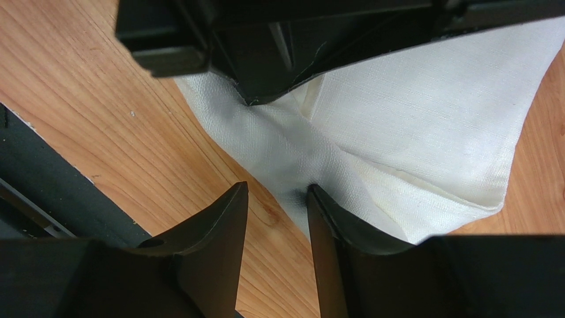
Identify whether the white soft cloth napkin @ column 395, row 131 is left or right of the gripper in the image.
right
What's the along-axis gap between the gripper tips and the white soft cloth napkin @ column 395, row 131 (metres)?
0.04 metres
